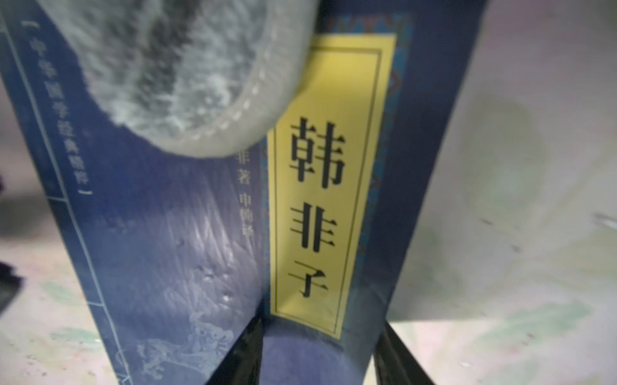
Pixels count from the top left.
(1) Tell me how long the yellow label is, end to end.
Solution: around 3.4in
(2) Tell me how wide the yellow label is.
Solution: around 1.1in
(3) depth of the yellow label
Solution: around 2.3in
